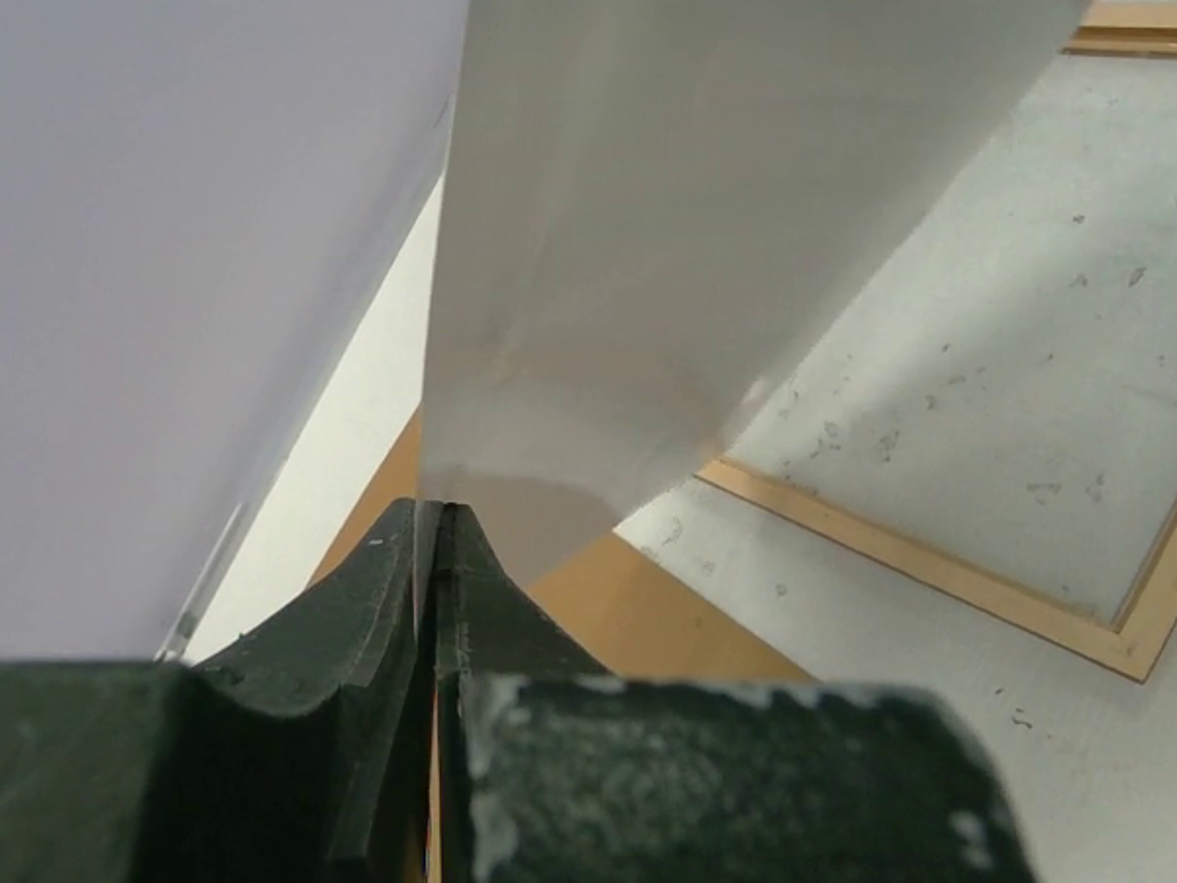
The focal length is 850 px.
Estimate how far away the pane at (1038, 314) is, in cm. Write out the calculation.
True size ≈ 29.1 cm
Edge pixels: (922, 538), (1170, 61)
Apparent size = √((1170 - 922)² + (538 - 61)²) = 538 px
Distance = focal length × true size / apparent size = 850 × 29.1 / 538 = 46.0 cm
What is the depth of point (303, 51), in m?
0.695
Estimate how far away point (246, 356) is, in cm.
77.3
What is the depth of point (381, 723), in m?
0.078
